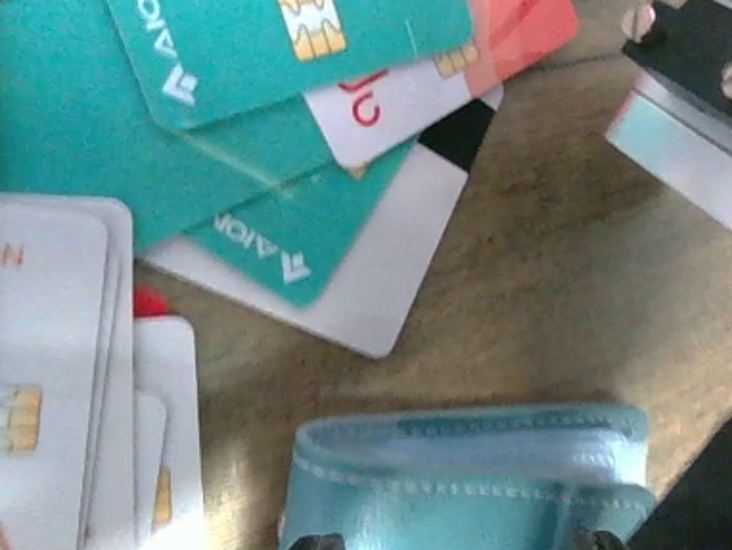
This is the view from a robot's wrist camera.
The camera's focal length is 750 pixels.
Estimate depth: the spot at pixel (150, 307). 11.3 cm
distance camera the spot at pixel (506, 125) 13.5 cm
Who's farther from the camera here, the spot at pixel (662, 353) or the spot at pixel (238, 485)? the spot at pixel (662, 353)
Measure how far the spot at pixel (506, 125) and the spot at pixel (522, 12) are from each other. 2.0 cm
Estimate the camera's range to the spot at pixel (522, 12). 13.1 cm
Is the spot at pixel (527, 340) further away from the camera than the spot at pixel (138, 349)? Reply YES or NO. YES
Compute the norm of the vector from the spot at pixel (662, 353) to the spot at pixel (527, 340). 3.8 cm
